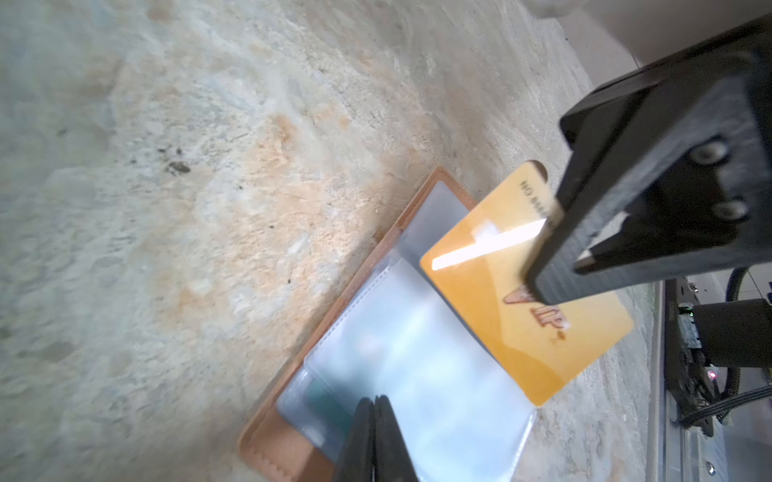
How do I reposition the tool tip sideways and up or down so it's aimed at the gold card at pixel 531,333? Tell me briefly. Slide 0.067 metres to the right and 0.012 metres up.
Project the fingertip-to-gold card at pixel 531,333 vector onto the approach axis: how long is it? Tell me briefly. Approximately 0.023 metres.
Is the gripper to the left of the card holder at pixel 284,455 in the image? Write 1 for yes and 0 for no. 0
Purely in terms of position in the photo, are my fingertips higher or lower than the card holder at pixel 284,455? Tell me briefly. The fingertips are higher in the photo.
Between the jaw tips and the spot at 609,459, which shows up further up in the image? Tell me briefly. In the image, the jaw tips appear further up.
